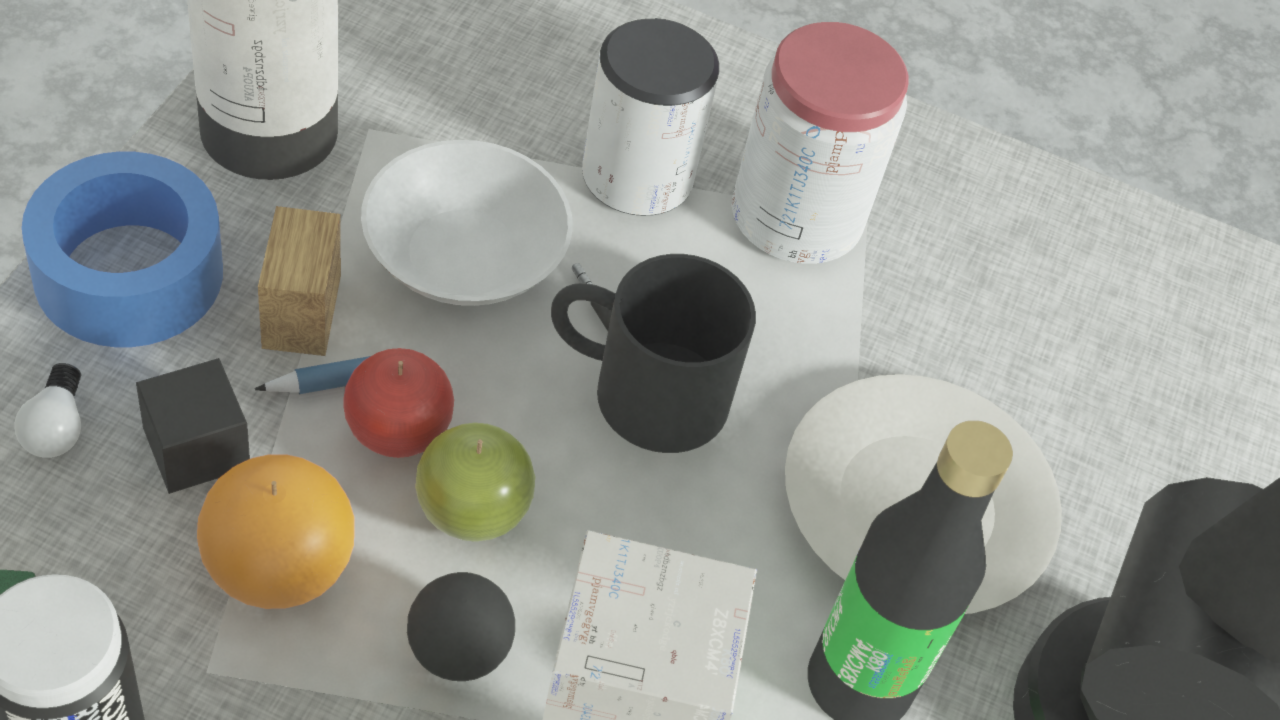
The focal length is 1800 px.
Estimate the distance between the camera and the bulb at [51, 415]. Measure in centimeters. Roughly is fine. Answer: 98
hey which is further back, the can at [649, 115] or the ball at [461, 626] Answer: can
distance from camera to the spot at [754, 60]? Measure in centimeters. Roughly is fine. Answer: 126
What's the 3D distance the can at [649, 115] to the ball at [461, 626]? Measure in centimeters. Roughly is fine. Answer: 34
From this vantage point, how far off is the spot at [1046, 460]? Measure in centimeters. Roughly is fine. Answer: 107
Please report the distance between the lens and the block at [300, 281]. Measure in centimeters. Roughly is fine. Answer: 102
